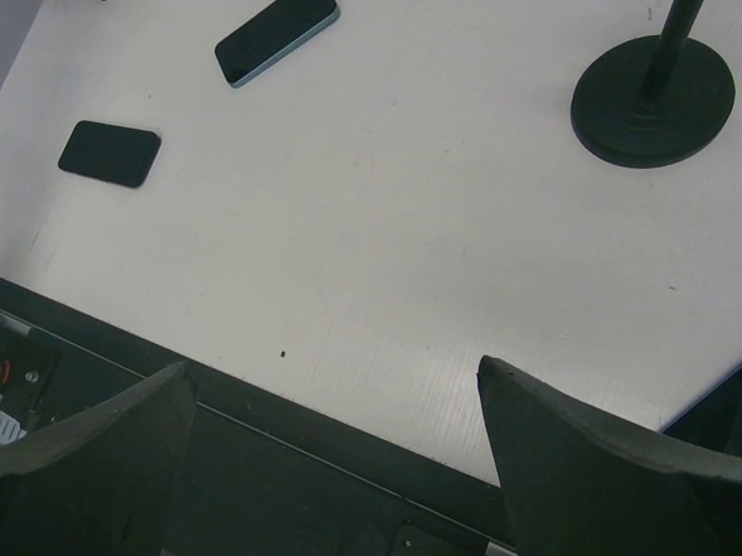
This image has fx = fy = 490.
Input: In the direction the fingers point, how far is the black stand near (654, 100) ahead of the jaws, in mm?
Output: roughly 283 millimetres
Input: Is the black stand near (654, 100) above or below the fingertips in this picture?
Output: above
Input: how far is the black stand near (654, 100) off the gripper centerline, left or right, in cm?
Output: 24.4 centimetres to the right
